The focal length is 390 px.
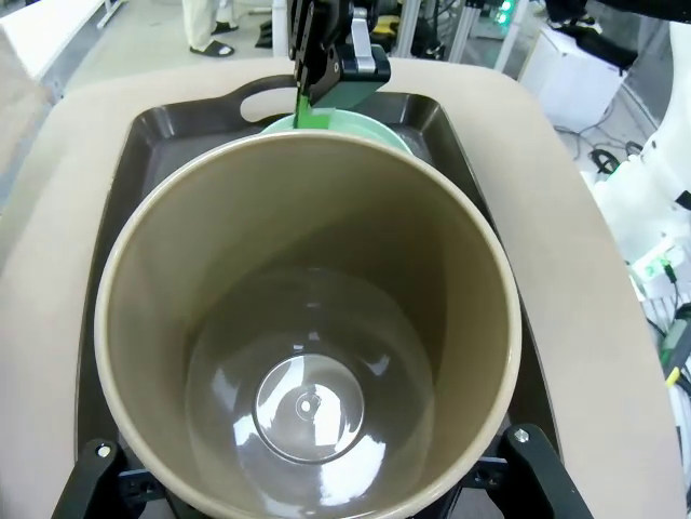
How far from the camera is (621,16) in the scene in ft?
7.102

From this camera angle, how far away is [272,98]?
344 mm

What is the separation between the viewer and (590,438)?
0.226m

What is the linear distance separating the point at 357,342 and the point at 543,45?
201.2 cm

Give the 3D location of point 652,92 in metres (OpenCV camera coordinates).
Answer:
(2.606, -1.447, 2.239)

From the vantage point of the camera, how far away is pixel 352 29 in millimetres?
173

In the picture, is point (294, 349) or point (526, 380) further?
point (526, 380)

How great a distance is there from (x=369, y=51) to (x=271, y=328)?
14.2cm

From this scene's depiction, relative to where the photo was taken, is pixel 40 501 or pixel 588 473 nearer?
pixel 40 501

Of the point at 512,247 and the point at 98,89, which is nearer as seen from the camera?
the point at 512,247

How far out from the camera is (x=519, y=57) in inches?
82.21

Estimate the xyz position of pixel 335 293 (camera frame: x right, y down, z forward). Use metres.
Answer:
(-0.001, 0.011, 0.161)

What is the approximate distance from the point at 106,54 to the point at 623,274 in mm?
2807

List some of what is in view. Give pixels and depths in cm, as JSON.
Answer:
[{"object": "cup", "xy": [308, 358], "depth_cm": 16.5}]

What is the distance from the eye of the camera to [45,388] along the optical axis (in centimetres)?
21.1

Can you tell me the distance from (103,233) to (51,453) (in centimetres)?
15.9

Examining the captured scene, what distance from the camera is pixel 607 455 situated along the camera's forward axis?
21.8cm

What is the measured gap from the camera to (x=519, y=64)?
2.038 m
